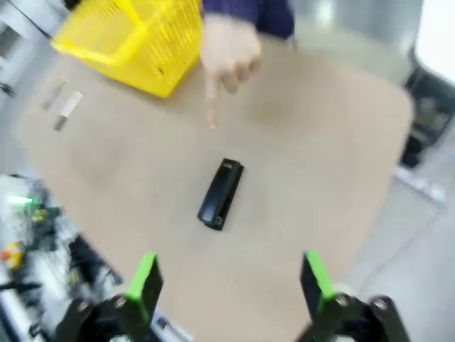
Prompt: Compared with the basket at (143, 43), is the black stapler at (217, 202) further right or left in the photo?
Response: Right.

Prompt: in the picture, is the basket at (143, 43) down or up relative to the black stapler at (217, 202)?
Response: Up.

